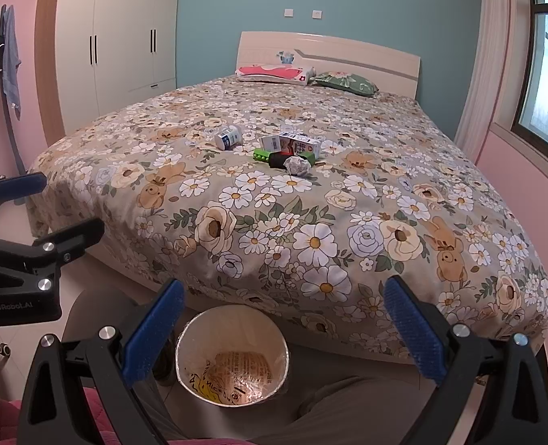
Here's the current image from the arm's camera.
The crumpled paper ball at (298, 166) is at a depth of 20 inches.
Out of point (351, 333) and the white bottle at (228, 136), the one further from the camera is the white bottle at (228, 136).
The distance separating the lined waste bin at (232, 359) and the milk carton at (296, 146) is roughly 26 inches.
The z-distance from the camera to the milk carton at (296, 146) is 24 inches.
